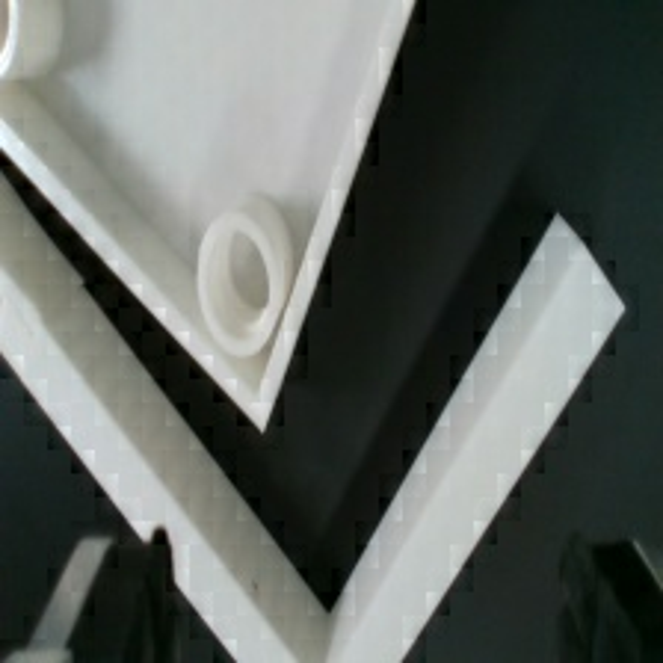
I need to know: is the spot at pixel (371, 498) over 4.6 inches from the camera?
Yes.
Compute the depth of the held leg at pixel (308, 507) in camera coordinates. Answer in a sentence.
The camera can't see the held leg from here.
